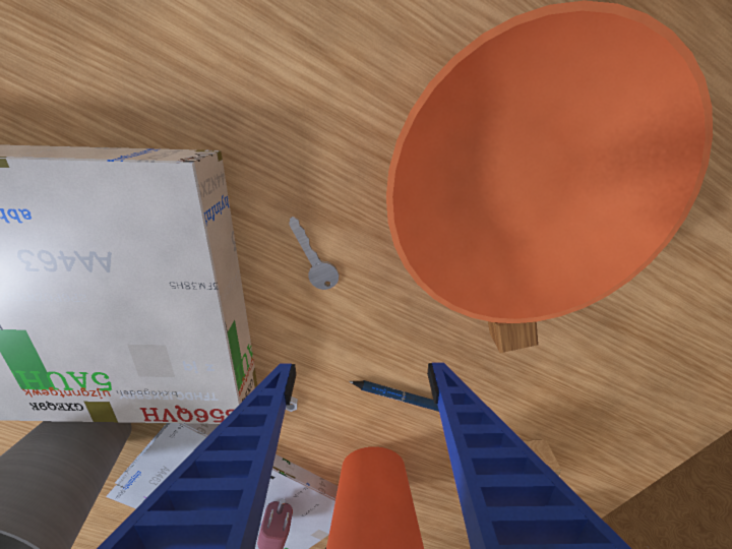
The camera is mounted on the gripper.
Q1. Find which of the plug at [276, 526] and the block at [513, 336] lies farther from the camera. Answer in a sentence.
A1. In this photo, of the plug at [276, 526] and the block at [513, 336], the more distant one is the plug.

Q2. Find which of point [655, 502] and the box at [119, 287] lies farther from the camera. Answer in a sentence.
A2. In this photo, of point [655, 502] and the box at [119, 287], the more distant one is point [655, 502].

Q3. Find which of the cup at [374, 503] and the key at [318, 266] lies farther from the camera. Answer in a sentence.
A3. In this photo, of the cup at [374, 503] and the key at [318, 266], the more distant one is the cup.

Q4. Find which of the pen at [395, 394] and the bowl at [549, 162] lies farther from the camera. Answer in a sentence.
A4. In this photo, of the pen at [395, 394] and the bowl at [549, 162], the more distant one is the pen.

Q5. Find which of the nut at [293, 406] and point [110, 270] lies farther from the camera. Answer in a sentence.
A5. In this photo, of the nut at [293, 406] and point [110, 270], the more distant one is the nut at [293, 406].

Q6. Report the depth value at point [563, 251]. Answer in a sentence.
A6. The range from the camera to point [563, 251] is 20.0 centimeters.

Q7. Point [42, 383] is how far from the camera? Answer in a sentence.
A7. Point [42, 383] has a depth from the camera of 21.5 centimeters.

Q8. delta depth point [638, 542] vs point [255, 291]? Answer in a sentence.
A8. Relative to the camera, point [638, 542] is deeper than point [255, 291] by 31.1 centimeters.

